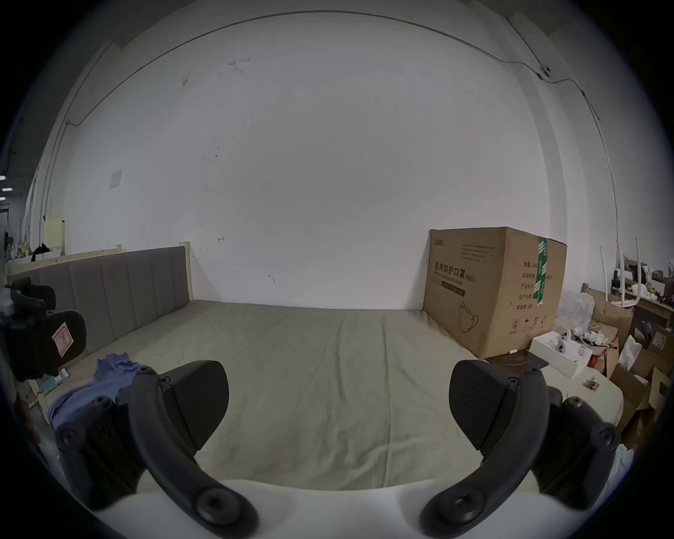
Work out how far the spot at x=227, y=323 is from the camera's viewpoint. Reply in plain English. I'd estimate 0.830 m.
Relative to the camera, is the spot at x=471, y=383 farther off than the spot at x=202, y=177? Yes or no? no
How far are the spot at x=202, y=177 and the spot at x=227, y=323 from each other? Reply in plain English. Close to 0.933 m.
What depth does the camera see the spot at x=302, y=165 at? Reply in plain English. The depth is 1.026 m.
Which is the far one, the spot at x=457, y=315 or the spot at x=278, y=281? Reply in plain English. The spot at x=278, y=281, by depth.
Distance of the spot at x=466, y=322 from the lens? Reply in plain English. Somewhere near 0.721 m.
